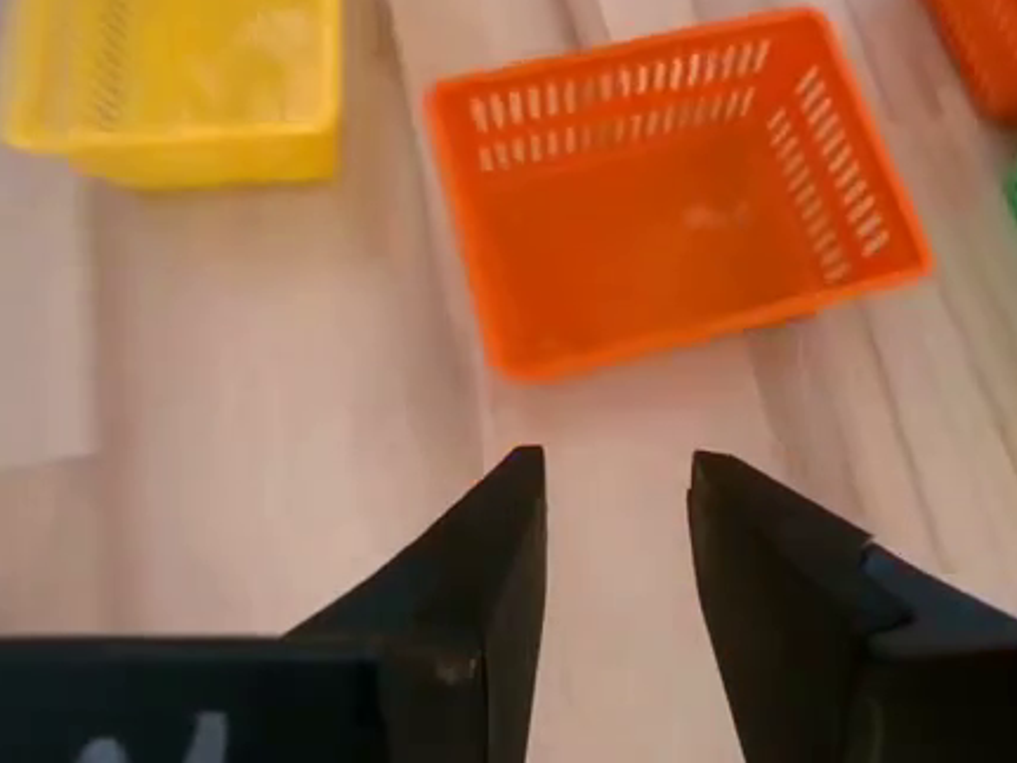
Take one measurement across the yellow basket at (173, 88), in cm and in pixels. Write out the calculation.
Actual span ≈ 11.5 cm
Edges: (8, 50), (340, 50)
Span in pixels = 340 - 8 = 332 px
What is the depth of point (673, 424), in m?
0.294
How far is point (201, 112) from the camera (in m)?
0.322
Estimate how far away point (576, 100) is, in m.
0.285
